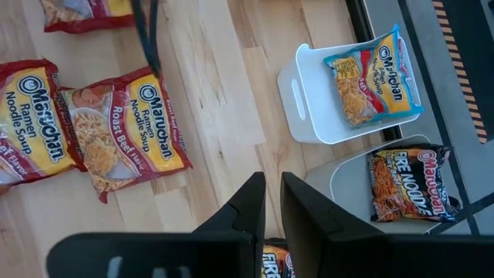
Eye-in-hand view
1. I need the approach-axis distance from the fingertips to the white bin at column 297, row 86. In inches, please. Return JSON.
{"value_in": 10}
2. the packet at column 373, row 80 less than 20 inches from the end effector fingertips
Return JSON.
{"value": true}
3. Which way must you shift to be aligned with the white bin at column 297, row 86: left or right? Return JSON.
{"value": "right"}
